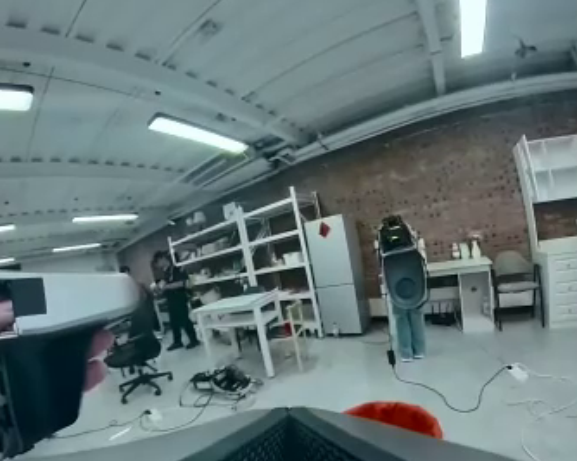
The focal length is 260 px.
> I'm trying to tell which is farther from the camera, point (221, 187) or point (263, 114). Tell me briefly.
Point (221, 187) sits farther back.
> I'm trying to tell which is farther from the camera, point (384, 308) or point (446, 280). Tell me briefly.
Point (384, 308) sits farther back.
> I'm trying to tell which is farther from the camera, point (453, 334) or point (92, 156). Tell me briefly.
Point (92, 156) sits farther back.
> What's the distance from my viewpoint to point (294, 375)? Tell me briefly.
I'd estimate 214 cm.
